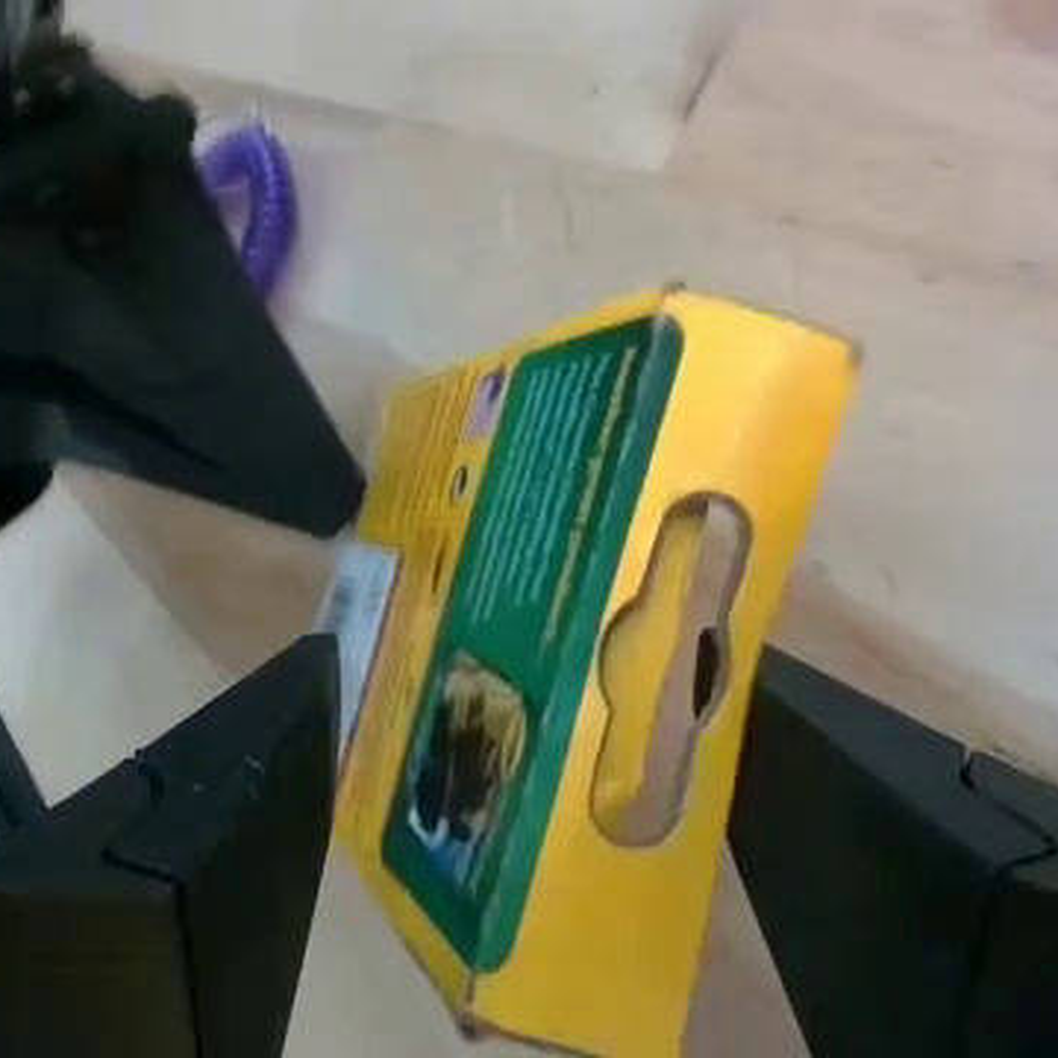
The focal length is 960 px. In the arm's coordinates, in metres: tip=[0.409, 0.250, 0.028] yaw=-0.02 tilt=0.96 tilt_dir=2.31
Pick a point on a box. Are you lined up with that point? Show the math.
Box: pixel (565, 562)
Going straight down, the gripper lands at: (539, 688)
Offset right in the picture: about 0.015 m
Offset up in the picture: about 0.009 m
Picture right, in the arm's axes = (cos(yaw), sin(yaw)) = (cos(-0.02), sin(-0.02)) = (1.000, -0.020)
Picture up, in the arm's axes = (-sin(yaw), cos(yaw)) = (0.020, 1.000)
Move = offset right * picture right + offset up * picture up = 0.015 * (1.000, -0.020) + 0.009 * (0.020, 1.000) = (0.015, 0.009) m
Target = tip + move = (0.409, 0.250) + (0.015, 0.009) = (0.424, 0.259) m
Distance to move = sqrt(0.015^2 + 0.009^2) = 0.017 m
Lined up (within 0.02 m)? 0.017 < 0.02, so yes
